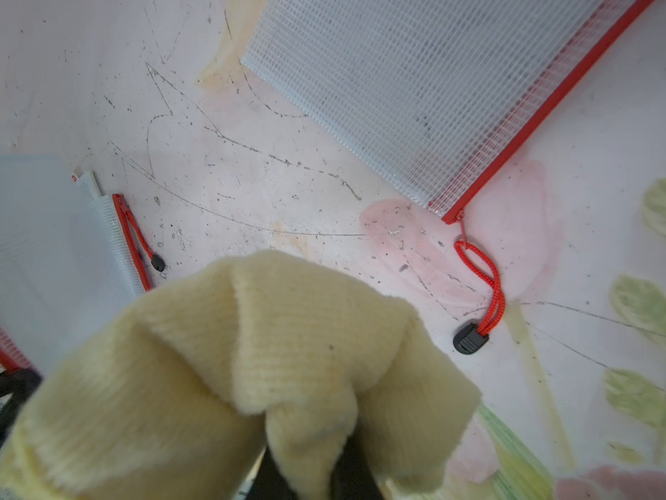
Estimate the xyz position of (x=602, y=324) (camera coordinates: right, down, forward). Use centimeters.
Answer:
(14.5, 3.8, 16.7)

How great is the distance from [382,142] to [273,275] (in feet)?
0.462

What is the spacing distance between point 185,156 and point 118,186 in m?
0.134

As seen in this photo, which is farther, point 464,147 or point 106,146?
point 106,146

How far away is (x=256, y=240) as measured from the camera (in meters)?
0.250

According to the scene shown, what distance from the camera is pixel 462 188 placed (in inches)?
6.76

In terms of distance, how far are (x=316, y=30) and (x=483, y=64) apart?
0.332 ft

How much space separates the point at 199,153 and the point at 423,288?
0.725 feet

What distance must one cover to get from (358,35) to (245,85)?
0.302ft

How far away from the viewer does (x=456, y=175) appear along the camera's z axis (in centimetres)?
17.1

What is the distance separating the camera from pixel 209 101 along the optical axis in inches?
8.93

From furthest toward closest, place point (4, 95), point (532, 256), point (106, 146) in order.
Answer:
point (4, 95) → point (106, 146) → point (532, 256)

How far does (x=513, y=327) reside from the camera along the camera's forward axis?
18.5cm

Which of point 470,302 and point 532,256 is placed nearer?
point 532,256

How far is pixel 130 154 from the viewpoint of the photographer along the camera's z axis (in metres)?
0.289

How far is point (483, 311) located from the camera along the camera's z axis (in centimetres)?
19.0

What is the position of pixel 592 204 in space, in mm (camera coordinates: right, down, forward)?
(129, -21, 153)

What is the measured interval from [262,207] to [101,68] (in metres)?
0.235

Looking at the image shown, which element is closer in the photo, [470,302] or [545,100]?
[545,100]

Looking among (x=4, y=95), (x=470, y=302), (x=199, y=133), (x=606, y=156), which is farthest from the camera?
(x=4, y=95)

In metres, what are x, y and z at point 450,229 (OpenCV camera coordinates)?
(0.072, -0.012, 0.182)

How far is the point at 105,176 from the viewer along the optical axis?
0.320m

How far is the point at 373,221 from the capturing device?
20.1 cm
